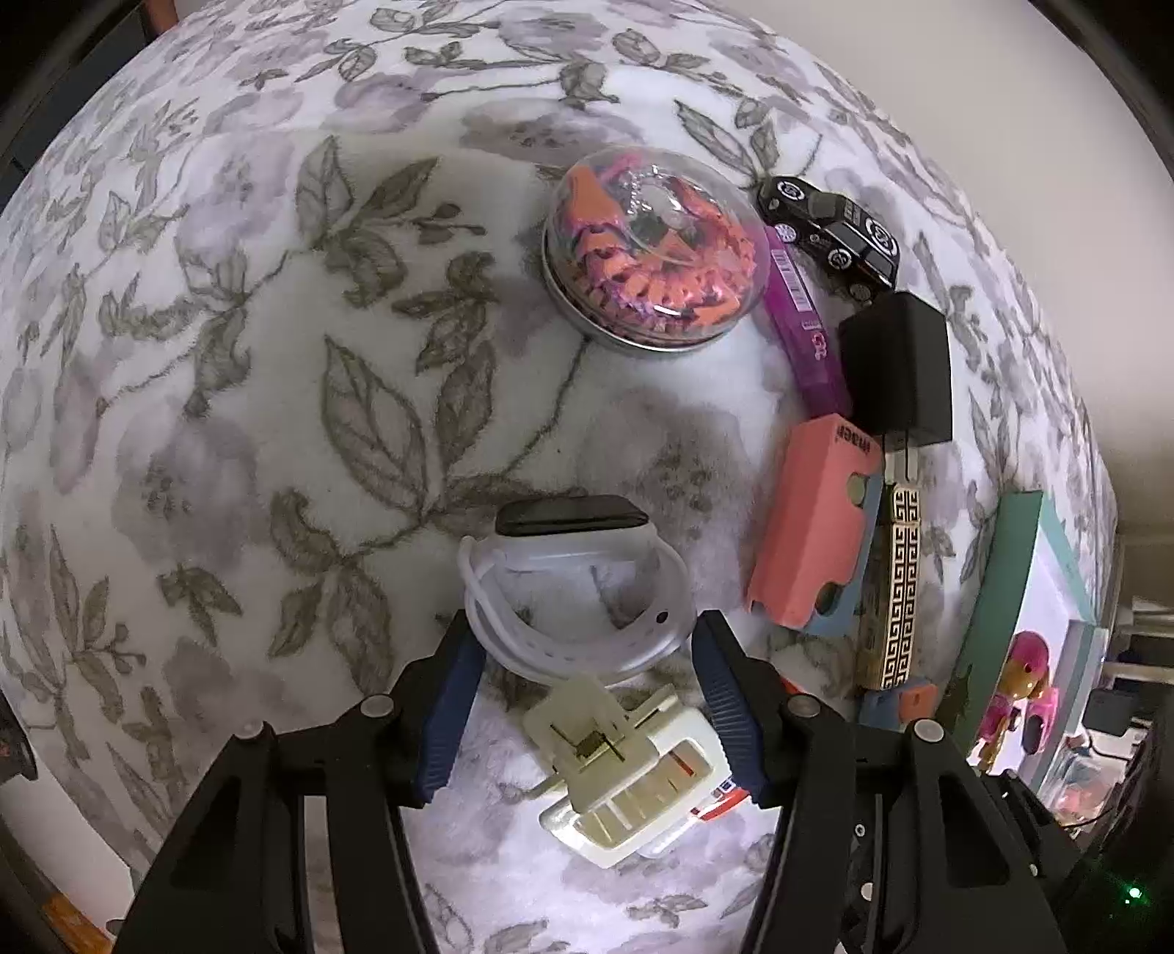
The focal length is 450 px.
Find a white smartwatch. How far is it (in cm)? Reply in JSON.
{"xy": [662, 630], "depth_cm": 11.0}
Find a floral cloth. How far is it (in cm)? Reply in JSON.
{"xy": [287, 352], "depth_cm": 11.4}
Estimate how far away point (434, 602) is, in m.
0.121
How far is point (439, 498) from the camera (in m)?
0.123
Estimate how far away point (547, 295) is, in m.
0.132
